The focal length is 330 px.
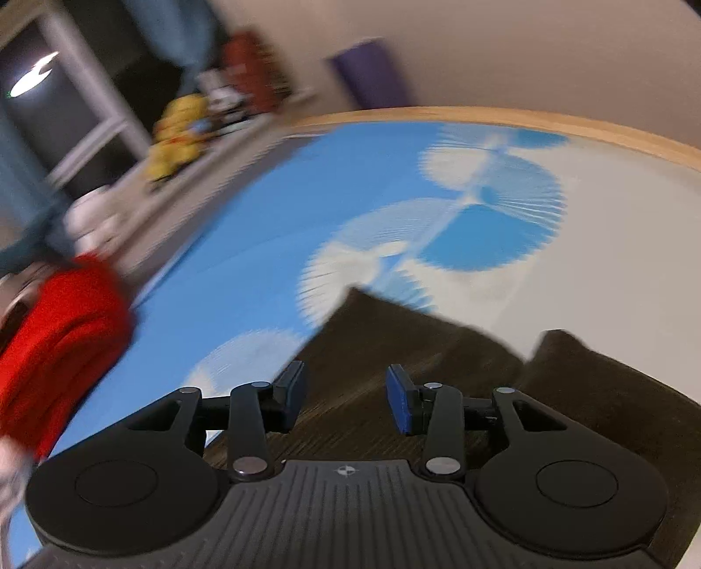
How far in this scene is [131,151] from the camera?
4.644 feet

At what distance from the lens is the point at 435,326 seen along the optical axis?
326 mm

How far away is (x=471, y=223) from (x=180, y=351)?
0.51m

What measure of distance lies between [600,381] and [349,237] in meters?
0.40

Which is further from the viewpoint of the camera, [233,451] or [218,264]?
[218,264]

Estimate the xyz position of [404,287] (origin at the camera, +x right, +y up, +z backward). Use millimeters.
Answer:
(65, 9, -383)

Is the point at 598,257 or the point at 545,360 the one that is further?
the point at 598,257

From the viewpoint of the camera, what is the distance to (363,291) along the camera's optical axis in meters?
0.40

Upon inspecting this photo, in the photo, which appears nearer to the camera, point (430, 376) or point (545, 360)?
point (545, 360)

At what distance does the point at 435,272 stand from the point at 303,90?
3.519 ft

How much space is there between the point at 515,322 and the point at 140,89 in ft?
6.50

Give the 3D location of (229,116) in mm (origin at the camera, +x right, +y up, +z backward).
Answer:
(-485, 724, -1122)

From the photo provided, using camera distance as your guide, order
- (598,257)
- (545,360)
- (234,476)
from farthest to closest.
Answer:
(598,257) > (545,360) > (234,476)

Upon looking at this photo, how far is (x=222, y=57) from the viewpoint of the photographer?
1119 mm

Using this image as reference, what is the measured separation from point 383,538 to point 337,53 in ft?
3.91

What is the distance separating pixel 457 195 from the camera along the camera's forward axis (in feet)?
1.47

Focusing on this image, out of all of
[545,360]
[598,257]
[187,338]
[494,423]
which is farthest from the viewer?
[187,338]

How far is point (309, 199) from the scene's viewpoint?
0.65 m

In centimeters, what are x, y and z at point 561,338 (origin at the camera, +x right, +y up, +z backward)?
(18.8, -3.9, -24.5)

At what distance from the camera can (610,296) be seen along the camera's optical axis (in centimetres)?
24.4

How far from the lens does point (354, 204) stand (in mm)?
560

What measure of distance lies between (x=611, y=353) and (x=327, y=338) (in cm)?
30.3

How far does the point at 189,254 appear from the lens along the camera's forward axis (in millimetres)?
789
